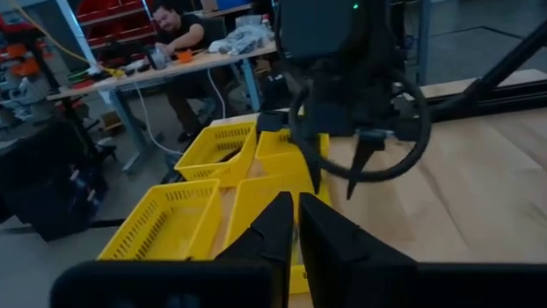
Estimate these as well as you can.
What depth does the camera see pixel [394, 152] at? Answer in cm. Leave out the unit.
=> 46.5
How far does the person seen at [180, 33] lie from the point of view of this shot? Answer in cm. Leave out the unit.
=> 238.2
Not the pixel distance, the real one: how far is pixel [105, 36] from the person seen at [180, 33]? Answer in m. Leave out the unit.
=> 2.228
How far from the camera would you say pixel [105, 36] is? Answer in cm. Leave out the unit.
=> 389.3
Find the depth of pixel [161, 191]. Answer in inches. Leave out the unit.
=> 16.5
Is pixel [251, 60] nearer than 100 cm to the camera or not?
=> No
